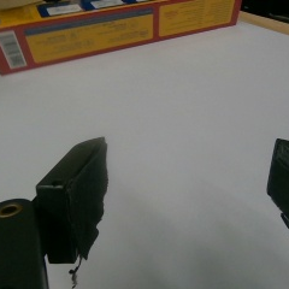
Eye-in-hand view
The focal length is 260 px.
<question>Using depth, how far is the surface at [43, 19] from the box seen at [106, 27]?
[1] 1.0 inches
[2] 2.8 inches
[3] 1.7 inches
[4] 0.6 inches</question>
<answer>[2] 2.8 inches</answer>
<question>How far back from the surface at [0, 125] is the surface at [43, 19] along the optical axis?
[1] 1.6 inches
[2] 7.7 inches
[3] 16.6 inches
[4] 3.5 inches</question>
<answer>[1] 1.6 inches</answer>
<question>Next: the surface at [209, 105] or the box seen at [106, 27], which is closer to the camera?
[1] the box seen at [106, 27]
[2] the surface at [209, 105]</question>
<answer>[2] the surface at [209, 105]</answer>
<question>I need to know: is the surface at [11, 193] over 4 inches from the camera?
[1] No
[2] Yes</question>
<answer>[2] Yes</answer>
<question>What's the depth of the surface at [59, 140] in this frame?
[1] 9.4 inches
[2] 6.1 inches</question>
<answer>[1] 9.4 inches</answer>
<question>Of the surface at [237, 148] and the surface at [163, 81], which lies nearer to the camera?
[1] the surface at [237, 148]
[2] the surface at [163, 81]</question>
<answer>[1] the surface at [237, 148]</answer>
<question>how far apart the surface at [237, 148] and the surface at [209, 105]
[1] 8.2 inches
[2] 4.5 inches
[3] 2.5 inches
[4] 1.3 inches</question>
<answer>[3] 2.5 inches</answer>
